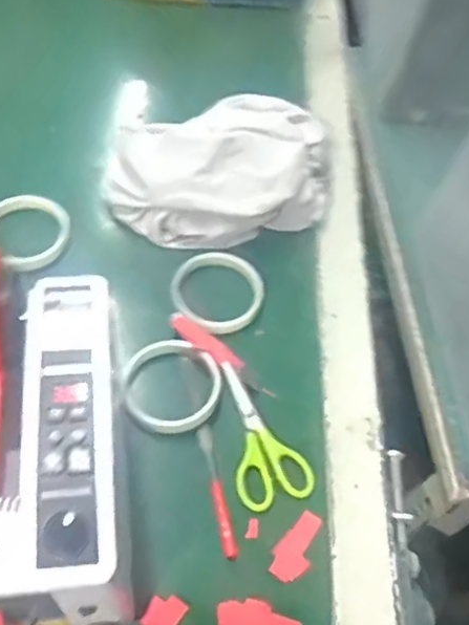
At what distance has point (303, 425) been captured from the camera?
1.882 feet

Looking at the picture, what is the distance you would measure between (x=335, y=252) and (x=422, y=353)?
0.129 metres

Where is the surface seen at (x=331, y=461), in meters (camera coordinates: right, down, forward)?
(0.079, 0.123, 0.558)

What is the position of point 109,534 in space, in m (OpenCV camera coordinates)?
(-0.071, 0.126, 0.376)

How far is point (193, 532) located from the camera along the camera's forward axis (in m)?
0.515

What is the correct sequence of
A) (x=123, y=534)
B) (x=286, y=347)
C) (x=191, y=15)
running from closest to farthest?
(x=123, y=534) → (x=286, y=347) → (x=191, y=15)

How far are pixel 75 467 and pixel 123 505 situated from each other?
14.1cm

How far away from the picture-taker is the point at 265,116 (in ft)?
2.253

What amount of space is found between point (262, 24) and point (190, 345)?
0.548 metres

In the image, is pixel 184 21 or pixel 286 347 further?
pixel 184 21

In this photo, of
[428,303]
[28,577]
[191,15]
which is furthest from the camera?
[191,15]

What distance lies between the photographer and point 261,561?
1.683 feet

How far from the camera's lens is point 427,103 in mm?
767

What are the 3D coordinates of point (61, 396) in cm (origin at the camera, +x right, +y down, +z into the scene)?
(-10.9, 5.3, 41.6)

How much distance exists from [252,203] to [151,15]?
0.450m

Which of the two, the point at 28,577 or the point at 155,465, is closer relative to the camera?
the point at 28,577

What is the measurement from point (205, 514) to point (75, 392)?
16.9 centimetres

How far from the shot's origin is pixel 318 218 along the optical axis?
2.234ft

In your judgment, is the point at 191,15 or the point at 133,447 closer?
the point at 133,447

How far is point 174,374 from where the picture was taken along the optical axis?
597 mm

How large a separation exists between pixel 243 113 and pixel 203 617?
47.4 cm

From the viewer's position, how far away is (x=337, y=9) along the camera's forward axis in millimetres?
917

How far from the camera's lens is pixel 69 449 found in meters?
0.395
